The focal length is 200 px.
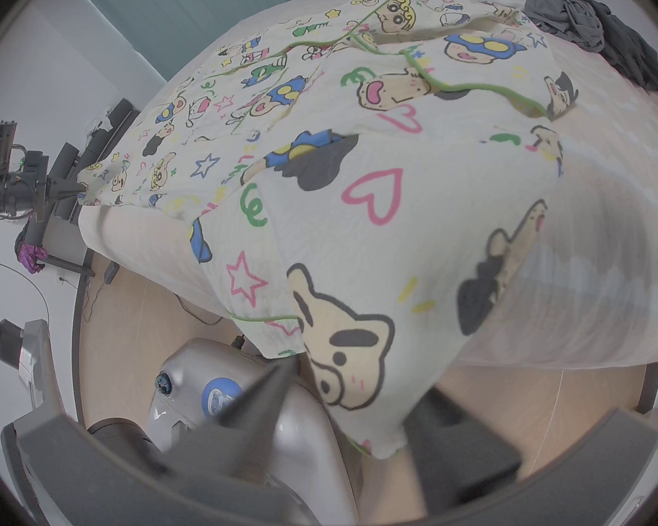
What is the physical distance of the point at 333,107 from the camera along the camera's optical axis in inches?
3.41

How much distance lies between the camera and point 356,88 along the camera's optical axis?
87 mm

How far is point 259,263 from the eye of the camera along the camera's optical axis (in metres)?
0.10

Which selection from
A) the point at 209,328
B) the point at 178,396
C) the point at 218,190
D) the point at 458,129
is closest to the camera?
the point at 458,129

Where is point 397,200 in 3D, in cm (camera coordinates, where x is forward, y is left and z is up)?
(6.7, -2.4, 2.2)

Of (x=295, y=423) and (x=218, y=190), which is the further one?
(x=295, y=423)

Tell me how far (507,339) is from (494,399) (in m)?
0.50

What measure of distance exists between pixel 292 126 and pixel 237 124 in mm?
64

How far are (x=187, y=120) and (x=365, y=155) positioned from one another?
0.678 feet

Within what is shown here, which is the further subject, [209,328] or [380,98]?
[209,328]

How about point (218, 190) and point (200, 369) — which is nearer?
point (218, 190)

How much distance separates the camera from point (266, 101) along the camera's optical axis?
121 mm

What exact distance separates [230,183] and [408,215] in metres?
0.10

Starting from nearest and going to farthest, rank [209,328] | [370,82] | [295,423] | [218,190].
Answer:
1. [370,82]
2. [218,190]
3. [295,423]
4. [209,328]

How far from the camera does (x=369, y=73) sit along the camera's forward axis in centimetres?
8.4

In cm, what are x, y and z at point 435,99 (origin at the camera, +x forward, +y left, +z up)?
(6.8, -4.9, 7.5)

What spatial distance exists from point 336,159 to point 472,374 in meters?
0.54

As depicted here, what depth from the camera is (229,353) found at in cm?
32.3

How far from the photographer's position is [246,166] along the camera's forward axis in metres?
0.11

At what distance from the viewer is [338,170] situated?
3.06 inches

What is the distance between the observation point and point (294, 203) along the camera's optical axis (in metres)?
0.08

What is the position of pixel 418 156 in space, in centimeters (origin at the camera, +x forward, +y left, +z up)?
(6.8, -3.4, 4.1)

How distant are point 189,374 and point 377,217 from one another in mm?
409
